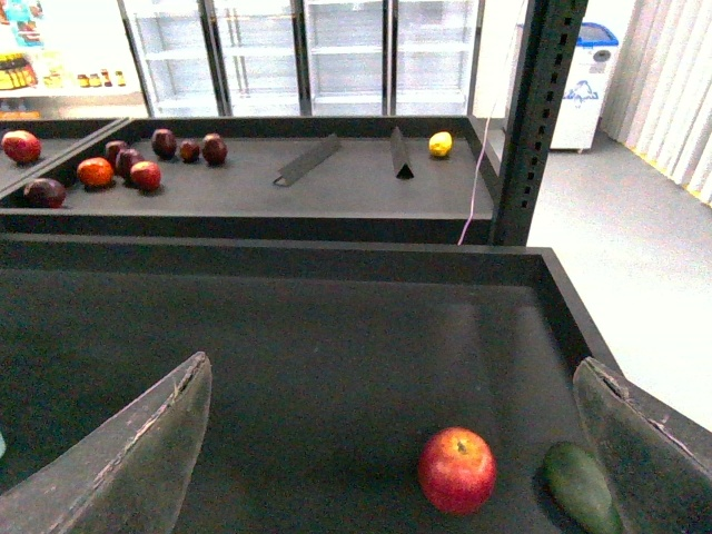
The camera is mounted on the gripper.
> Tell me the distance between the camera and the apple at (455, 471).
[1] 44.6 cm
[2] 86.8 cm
[1] 44.6 cm
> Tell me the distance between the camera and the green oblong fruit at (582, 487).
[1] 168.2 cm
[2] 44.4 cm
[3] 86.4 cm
[2] 44.4 cm
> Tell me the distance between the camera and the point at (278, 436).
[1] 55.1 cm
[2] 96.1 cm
[1] 55.1 cm
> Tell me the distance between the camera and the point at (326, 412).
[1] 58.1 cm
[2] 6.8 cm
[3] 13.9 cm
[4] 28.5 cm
[1] 58.1 cm
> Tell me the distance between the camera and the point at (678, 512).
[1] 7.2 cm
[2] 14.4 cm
[1] 7.2 cm
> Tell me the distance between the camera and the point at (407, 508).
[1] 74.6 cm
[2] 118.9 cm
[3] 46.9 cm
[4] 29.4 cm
[3] 46.9 cm
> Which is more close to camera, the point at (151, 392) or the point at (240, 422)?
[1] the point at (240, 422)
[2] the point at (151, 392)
[2] the point at (151, 392)
